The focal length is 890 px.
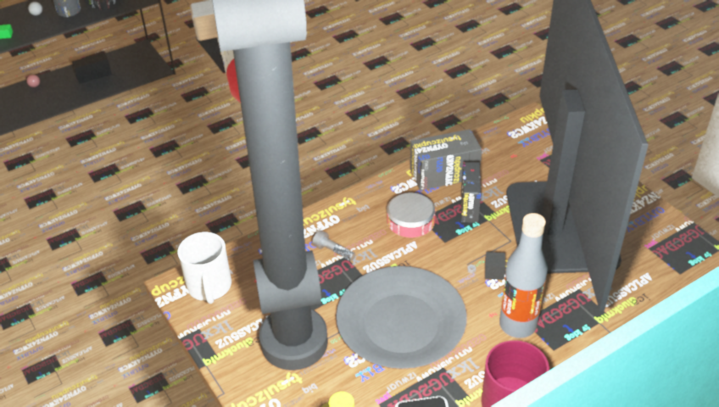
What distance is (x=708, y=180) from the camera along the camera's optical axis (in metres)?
2.531

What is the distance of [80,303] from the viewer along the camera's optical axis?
2308 millimetres

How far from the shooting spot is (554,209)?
150.9cm

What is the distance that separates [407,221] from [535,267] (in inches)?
12.07

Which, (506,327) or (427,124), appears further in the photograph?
(427,124)

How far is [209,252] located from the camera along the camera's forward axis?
1.502 m

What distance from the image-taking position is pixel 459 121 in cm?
280.1

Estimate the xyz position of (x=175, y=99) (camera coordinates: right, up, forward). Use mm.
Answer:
(-602, 339, 2918)

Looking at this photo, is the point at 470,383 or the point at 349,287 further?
the point at 349,287

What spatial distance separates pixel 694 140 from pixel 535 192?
1.297 meters

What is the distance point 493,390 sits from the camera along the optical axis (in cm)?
125.5

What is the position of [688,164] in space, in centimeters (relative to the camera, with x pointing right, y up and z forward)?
(97.0, 11.6, 263.4)

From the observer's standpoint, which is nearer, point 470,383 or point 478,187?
point 470,383

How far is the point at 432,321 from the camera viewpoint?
142.9 cm

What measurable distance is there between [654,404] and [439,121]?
171.4 centimetres

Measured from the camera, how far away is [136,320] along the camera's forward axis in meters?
2.261

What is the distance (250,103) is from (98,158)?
6.113 feet
